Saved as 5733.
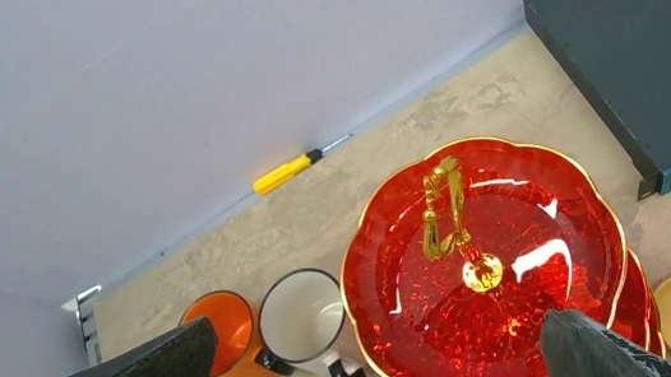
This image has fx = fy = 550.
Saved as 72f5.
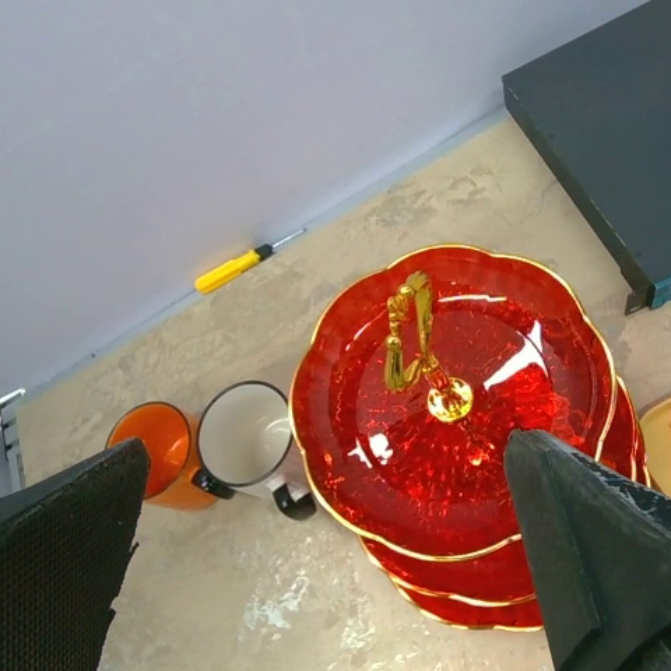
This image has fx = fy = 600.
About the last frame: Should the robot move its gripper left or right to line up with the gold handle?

Right.

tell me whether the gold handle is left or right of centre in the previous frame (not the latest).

Right.

